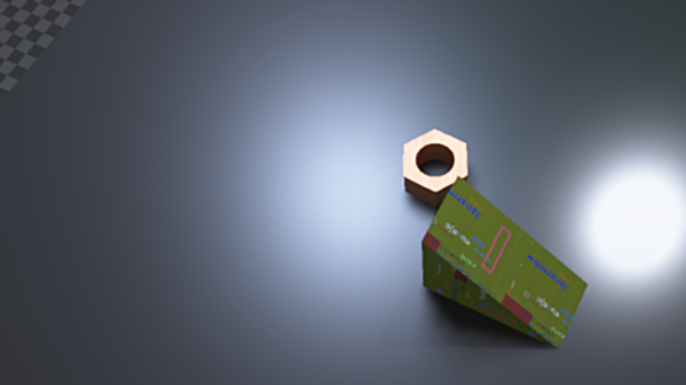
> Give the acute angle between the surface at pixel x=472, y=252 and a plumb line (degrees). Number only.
53
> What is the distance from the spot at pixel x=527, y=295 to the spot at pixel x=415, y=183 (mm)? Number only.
97
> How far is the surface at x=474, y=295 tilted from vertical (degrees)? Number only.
0
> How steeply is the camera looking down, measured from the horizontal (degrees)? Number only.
61
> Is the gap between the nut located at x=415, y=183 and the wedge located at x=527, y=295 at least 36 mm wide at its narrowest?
no
